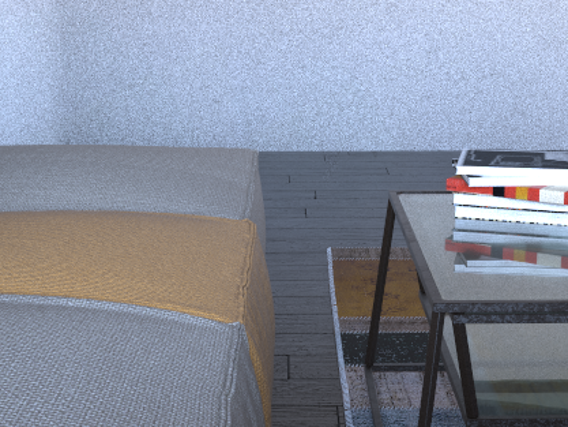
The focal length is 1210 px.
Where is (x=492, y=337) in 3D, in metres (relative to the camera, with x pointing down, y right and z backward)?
(0.22, 0.37, -2.15)

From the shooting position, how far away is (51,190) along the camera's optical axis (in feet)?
8.33

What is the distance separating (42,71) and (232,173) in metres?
2.58

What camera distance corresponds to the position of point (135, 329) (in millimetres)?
1585

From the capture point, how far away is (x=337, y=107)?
5.21 meters

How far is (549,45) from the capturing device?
5.15 meters

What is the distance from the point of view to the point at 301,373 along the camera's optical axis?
255 cm

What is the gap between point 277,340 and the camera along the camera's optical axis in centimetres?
276

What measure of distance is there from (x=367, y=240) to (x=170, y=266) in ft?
5.97

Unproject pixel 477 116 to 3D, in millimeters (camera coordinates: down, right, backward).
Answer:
(-420, 840, -5221)

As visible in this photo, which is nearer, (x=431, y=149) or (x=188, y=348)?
(x=188, y=348)

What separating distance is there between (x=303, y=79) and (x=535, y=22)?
1025 mm

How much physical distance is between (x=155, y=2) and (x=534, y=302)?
3739 mm

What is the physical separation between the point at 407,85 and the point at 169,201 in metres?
2.85

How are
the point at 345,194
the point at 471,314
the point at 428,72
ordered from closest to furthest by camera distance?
the point at 471,314
the point at 345,194
the point at 428,72

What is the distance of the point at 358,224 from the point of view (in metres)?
3.89

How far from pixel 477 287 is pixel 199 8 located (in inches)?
142

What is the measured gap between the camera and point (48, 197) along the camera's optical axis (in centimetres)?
251

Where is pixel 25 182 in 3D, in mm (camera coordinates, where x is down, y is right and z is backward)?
(-67, -548, -2581)

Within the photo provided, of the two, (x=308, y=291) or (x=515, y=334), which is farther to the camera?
(x=308, y=291)

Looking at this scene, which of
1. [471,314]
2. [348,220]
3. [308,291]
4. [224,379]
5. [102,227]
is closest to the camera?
[224,379]

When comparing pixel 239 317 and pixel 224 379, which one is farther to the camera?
pixel 239 317

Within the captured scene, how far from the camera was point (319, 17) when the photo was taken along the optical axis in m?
5.13
